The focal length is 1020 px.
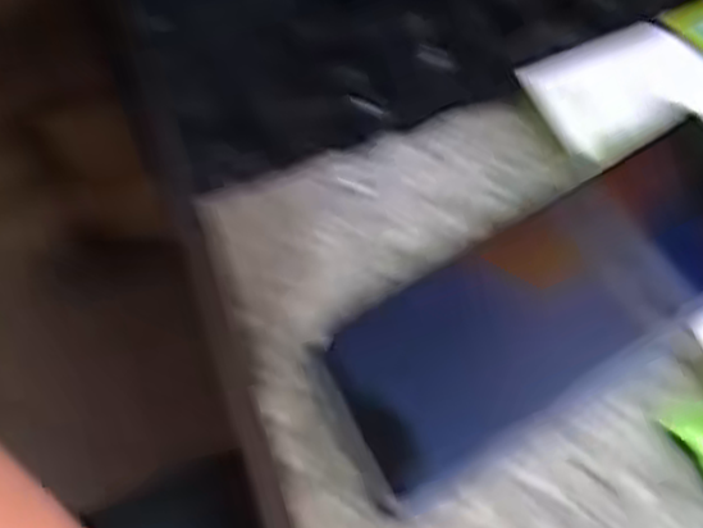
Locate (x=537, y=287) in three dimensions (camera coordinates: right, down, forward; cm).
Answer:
(6.0, 0.8, 32.5)

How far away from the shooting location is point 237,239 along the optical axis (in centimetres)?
38.2

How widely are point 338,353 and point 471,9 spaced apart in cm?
17.8

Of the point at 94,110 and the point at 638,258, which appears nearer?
the point at 638,258

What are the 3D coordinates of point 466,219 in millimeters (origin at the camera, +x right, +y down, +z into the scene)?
(42, -16, 369)

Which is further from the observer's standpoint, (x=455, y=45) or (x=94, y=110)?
(x=94, y=110)

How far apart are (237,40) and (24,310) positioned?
1084mm

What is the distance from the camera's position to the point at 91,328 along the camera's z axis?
1485mm

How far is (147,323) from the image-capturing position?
4.887 ft

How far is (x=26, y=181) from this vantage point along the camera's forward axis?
1304 mm

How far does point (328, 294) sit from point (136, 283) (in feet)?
3.647

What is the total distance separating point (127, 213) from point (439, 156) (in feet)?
3.269

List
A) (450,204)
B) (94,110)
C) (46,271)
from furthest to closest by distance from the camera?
(46,271) → (94,110) → (450,204)

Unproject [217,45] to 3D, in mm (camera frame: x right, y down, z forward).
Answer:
(-59, -98, 467)

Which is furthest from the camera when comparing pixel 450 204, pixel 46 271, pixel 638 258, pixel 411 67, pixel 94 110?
pixel 46 271

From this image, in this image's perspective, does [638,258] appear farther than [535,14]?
No

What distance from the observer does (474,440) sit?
1.036 ft

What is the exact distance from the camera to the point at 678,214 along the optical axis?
0.325 meters

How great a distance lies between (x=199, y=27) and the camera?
0.471 m

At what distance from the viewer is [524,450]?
31.5cm

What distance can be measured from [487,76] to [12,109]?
0.888m

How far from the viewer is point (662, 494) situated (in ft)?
1.001

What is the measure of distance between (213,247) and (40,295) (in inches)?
44.28
